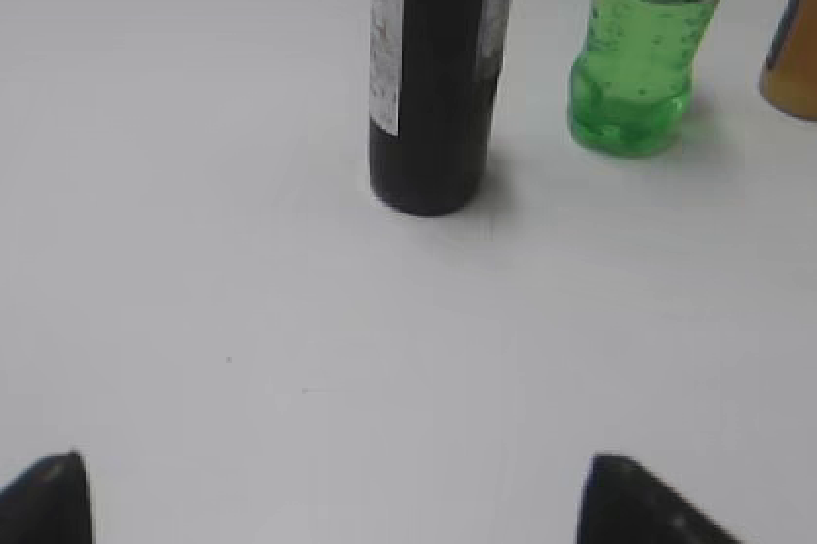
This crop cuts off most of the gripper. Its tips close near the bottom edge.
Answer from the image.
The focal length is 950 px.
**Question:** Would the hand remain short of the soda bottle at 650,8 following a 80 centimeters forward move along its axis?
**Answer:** no

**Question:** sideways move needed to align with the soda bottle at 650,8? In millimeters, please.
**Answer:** I'd say 149 millimeters to the right.

